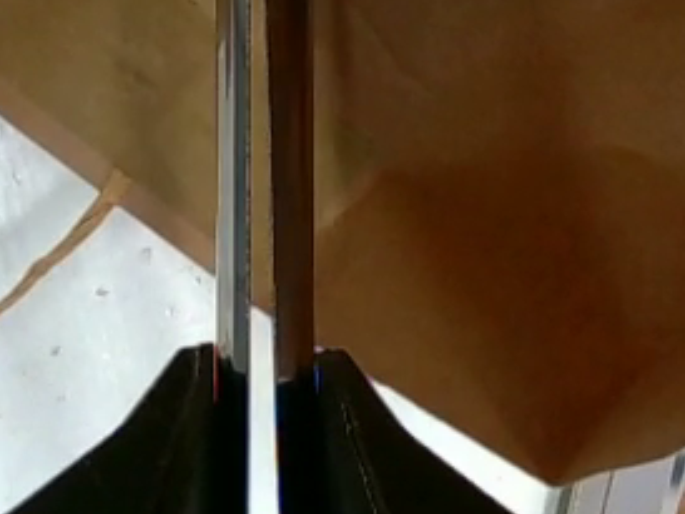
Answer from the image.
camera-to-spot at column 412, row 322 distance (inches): 8.1
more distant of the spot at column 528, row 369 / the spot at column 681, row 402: spot at column 528, row 369
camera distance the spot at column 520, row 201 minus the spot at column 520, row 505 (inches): -4.0
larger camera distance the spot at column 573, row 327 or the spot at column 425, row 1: spot at column 425, row 1
